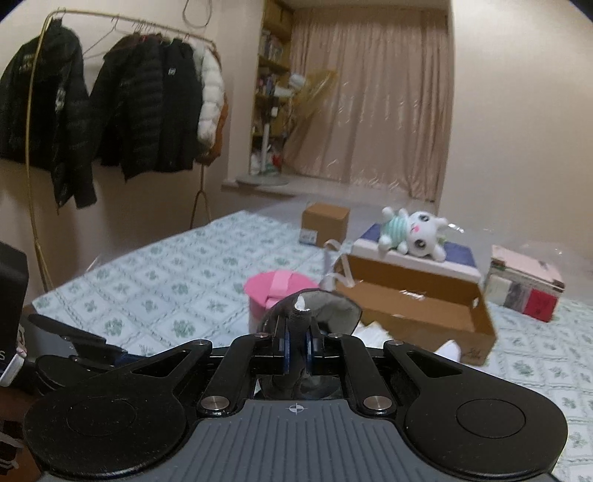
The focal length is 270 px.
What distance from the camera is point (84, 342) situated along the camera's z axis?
0.588ft

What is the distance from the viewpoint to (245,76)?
1756mm

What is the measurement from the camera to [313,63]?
2.055 m

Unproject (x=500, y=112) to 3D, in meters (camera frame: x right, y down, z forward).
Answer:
(1.103, -0.776, 1.031)

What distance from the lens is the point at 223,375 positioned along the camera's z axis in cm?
6.8

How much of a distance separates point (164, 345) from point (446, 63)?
8.058 feet

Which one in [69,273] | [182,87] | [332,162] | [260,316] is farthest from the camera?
[332,162]

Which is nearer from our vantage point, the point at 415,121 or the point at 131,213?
the point at 131,213

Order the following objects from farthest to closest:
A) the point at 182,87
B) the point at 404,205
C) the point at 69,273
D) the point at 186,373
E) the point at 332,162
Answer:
the point at 332,162 → the point at 404,205 → the point at 69,273 → the point at 182,87 → the point at 186,373

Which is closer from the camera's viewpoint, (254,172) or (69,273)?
(69,273)

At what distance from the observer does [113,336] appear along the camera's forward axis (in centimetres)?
38.3

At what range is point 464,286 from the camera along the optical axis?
54.5 cm

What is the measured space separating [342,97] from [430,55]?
2.884 feet

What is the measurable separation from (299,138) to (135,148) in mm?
1673

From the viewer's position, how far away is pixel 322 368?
89mm

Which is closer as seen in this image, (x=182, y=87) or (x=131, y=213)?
(x=182, y=87)

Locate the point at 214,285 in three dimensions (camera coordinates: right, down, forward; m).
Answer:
(-0.173, 0.061, 0.575)

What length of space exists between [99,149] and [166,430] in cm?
153.4

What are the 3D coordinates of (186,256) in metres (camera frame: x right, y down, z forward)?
(-0.286, -0.001, 0.687)

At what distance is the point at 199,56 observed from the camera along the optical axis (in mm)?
1088

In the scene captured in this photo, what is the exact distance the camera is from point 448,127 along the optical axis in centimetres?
131.2

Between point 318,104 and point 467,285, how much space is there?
169.4 cm

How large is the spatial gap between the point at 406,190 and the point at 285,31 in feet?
5.967
